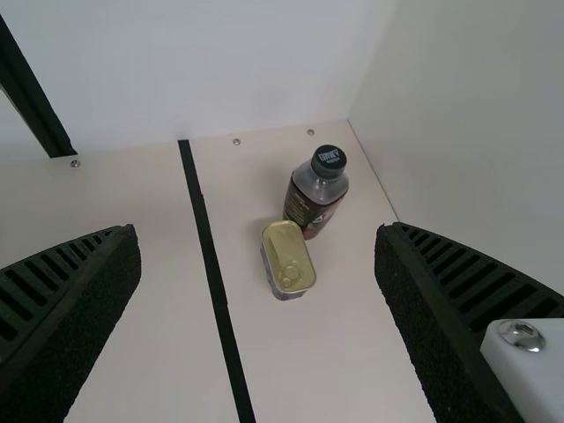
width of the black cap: 3.9 centimeters
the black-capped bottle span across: 6.9 centimeters
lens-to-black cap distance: 40.3 centimeters
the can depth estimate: 45.5 centimeters
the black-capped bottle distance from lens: 42.1 centimeters
